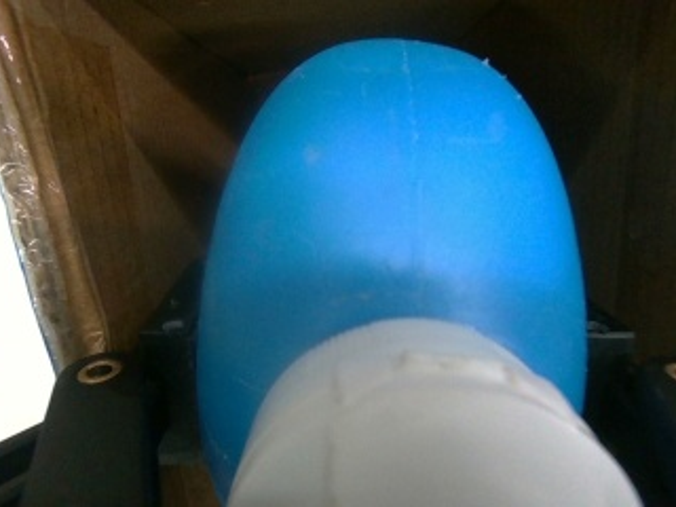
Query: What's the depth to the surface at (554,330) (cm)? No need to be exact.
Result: approximately 7 cm
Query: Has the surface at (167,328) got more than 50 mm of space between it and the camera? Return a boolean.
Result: true
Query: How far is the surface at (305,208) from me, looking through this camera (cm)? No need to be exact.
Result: approximately 7 cm
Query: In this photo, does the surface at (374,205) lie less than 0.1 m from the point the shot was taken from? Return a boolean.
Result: true
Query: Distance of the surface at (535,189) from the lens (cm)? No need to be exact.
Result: approximately 7 cm
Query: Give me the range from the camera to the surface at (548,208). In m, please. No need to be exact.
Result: approximately 0.08 m
